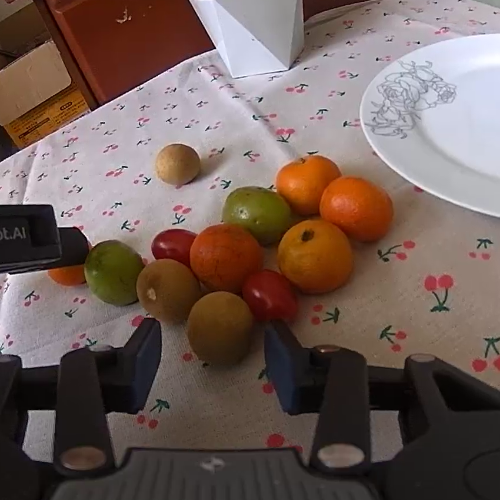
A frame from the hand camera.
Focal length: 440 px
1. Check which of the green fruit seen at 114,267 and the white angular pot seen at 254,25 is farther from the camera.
The white angular pot
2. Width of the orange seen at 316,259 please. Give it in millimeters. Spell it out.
Thirty millimetres
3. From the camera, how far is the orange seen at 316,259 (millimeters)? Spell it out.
One hundred sixty-eight millimetres
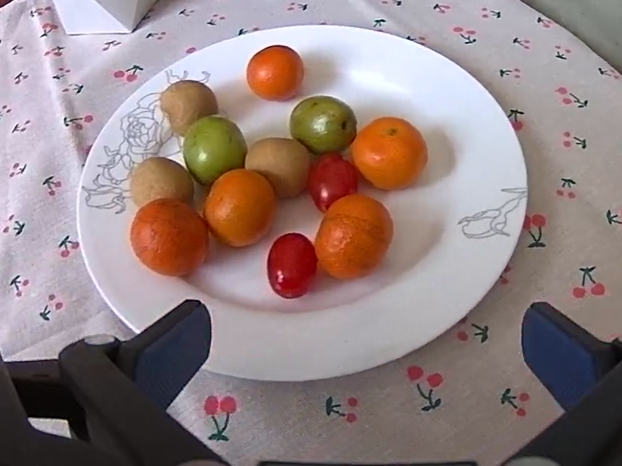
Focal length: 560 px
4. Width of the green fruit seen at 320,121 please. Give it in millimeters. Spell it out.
Thirty millimetres
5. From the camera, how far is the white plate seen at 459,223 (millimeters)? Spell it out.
Two hundred thirty-five millimetres
